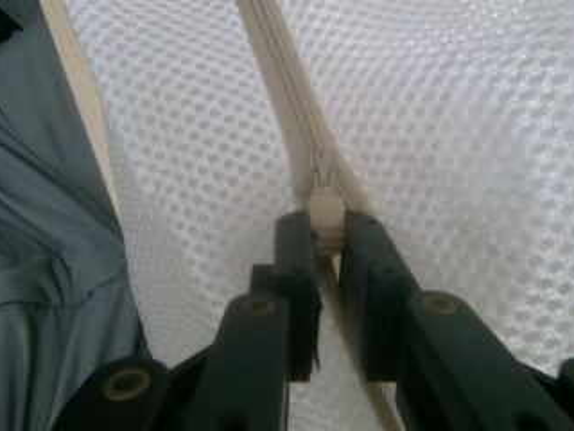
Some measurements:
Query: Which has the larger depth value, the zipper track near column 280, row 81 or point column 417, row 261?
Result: Point column 417, row 261
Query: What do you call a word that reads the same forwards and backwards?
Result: A palindrome
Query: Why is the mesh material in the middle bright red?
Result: The mesh material isn't red; it is white.
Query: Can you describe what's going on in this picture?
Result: A black two-fingered gripper is holding the beige pull tab of a zipper on a white mesh item. The zipper runs down through the middle of the mesh, and some dark grey-green fabric lies off to the left.
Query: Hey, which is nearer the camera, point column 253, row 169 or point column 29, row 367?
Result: Point column 253, row 169
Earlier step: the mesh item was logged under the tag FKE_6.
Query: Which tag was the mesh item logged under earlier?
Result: It was logged under the tag FKE_6.
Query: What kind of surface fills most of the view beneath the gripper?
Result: Most of the view beneath the gripper is filled by a honeycomb-patterned mesh fabric.
